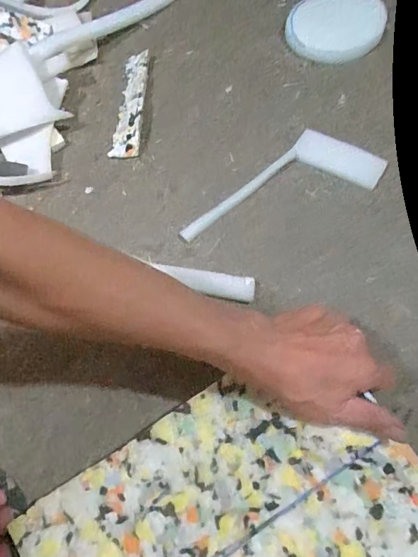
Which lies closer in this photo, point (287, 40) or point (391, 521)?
point (391, 521)

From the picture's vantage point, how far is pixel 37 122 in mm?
560

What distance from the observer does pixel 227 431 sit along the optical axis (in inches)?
14.18

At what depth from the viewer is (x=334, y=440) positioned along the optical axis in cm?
34.4

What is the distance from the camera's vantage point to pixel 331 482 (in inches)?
13.27

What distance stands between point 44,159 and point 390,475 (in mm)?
525

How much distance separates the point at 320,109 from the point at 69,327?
487 mm

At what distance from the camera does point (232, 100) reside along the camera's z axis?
0.603 metres

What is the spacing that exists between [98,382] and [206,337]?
7.25 inches

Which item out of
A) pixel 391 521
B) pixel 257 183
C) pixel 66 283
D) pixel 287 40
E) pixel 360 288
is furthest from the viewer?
pixel 287 40

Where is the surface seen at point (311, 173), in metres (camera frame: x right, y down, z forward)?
(0.131, -0.134, 0.543)

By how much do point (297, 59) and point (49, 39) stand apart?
0.370 meters

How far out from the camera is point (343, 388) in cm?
32.4

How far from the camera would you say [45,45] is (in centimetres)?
59.3

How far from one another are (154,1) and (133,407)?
2.134 ft

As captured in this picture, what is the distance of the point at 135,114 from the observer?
569mm

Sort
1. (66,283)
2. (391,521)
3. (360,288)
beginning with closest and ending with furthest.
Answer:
1. (66,283)
2. (391,521)
3. (360,288)

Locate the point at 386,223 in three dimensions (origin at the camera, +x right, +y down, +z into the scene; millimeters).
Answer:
(214, -66, 514)

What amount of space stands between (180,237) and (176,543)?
1.006 ft

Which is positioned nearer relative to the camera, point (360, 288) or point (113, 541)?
point (113, 541)

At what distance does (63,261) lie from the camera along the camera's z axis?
0.852 feet

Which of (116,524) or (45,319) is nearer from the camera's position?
(45,319)

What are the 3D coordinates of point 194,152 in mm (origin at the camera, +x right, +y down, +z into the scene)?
(-20, -169, 565)
